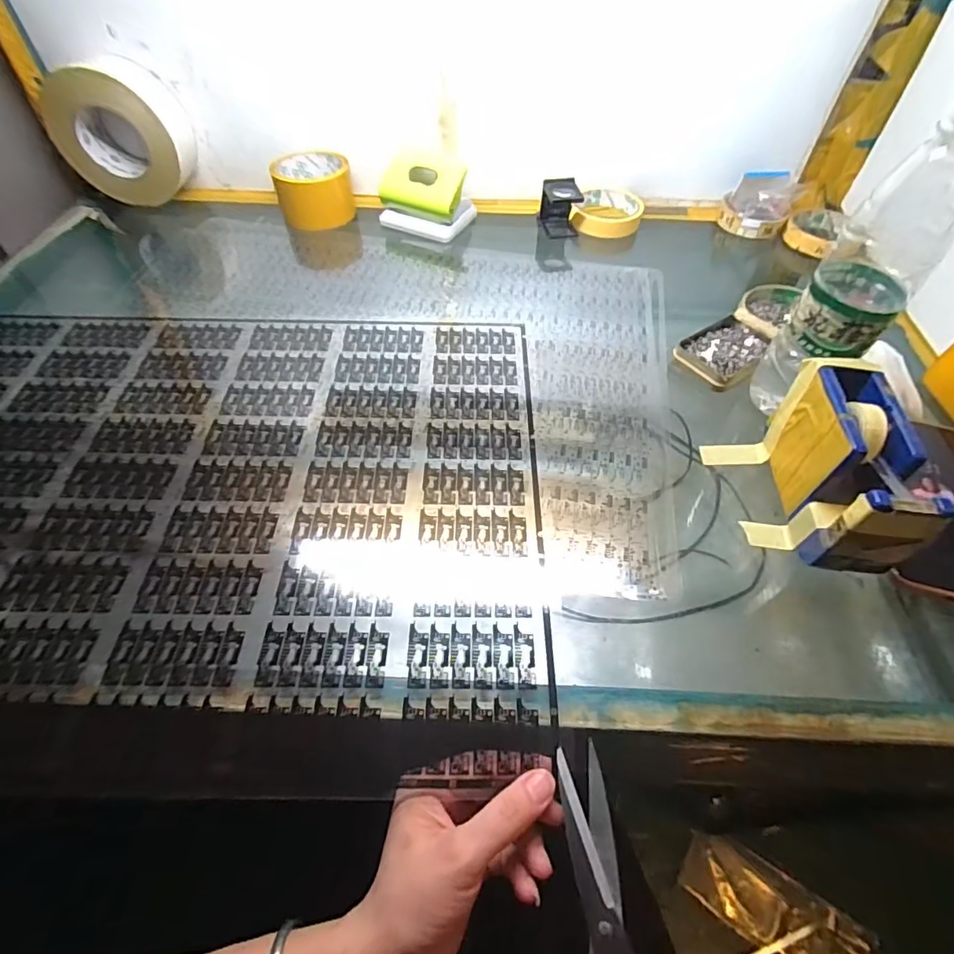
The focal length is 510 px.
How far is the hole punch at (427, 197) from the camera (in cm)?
60.6
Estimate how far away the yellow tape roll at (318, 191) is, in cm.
62.5
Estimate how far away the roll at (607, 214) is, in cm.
63.9
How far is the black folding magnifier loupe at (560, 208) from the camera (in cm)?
61.5
